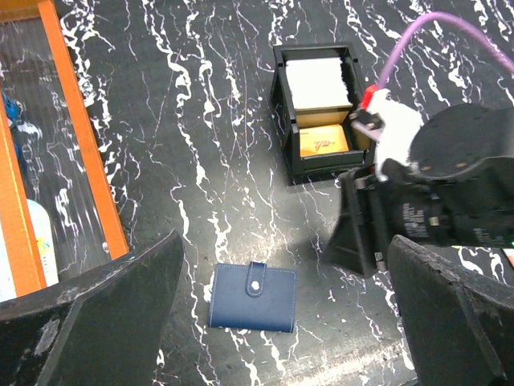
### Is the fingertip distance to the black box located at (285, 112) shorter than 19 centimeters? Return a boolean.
False

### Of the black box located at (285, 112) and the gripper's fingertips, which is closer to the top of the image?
The black box located at (285, 112)

